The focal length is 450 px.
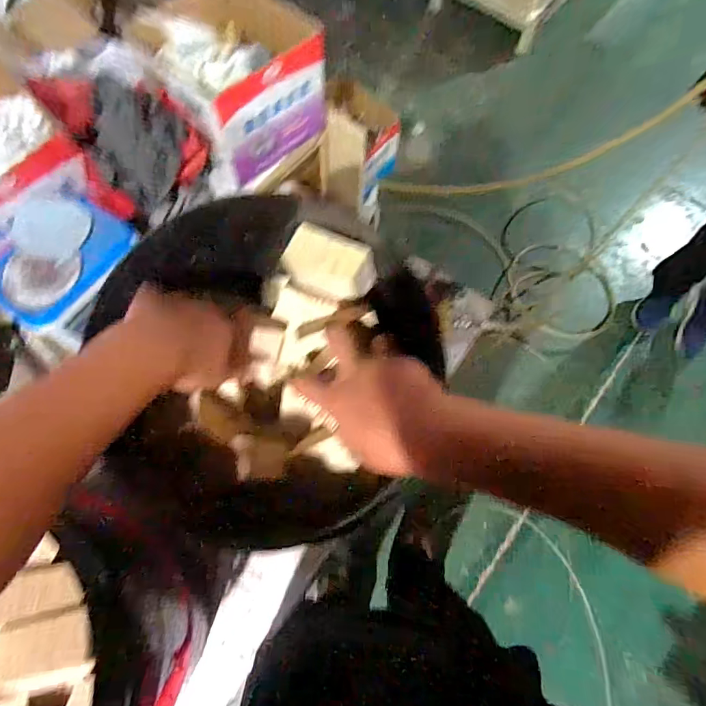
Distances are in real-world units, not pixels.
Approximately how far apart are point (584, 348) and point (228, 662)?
5.356 ft

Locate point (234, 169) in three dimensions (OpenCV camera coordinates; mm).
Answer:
(-238, -365, 911)

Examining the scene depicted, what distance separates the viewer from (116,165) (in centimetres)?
78.9

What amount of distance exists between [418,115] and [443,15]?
2.172 feet

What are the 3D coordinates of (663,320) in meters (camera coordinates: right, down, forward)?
(1.146, -0.116, 1.663)

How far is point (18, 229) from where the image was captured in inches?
28.93

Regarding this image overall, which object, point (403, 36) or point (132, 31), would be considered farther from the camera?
point (403, 36)

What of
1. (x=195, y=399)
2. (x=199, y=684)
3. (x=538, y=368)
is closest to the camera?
(x=195, y=399)

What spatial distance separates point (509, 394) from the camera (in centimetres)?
171.5

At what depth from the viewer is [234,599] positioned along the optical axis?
26.21 inches

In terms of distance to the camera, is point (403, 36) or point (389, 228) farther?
point (403, 36)

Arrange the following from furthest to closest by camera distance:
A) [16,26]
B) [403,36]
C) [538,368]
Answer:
[403,36] → [538,368] → [16,26]

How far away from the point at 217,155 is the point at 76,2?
59.2cm

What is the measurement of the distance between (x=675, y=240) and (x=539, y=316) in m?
0.825

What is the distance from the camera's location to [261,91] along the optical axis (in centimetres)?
82.6

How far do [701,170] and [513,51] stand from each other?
3.357ft

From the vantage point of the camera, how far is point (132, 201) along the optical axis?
78.7cm

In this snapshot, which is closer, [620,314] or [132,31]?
[132,31]

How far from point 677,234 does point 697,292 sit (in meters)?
0.628

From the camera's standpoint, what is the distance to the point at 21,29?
0.982 m

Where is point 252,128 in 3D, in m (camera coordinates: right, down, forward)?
(-0.193, -0.426, 0.876)

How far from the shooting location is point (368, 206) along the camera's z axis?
1.527 m

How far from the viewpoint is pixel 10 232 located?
0.735m
